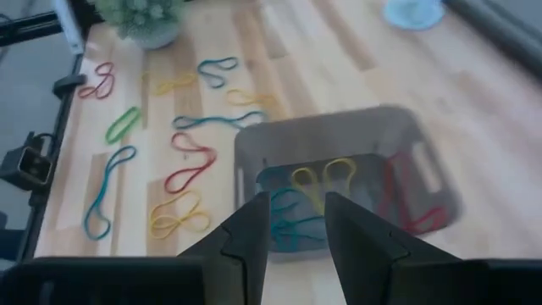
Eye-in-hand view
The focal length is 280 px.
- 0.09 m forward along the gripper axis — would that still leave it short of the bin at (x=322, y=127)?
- yes
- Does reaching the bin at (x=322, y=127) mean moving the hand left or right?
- right
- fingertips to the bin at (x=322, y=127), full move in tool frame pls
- 0.046 m to the right; 0.026 m down; 0.211 m forward
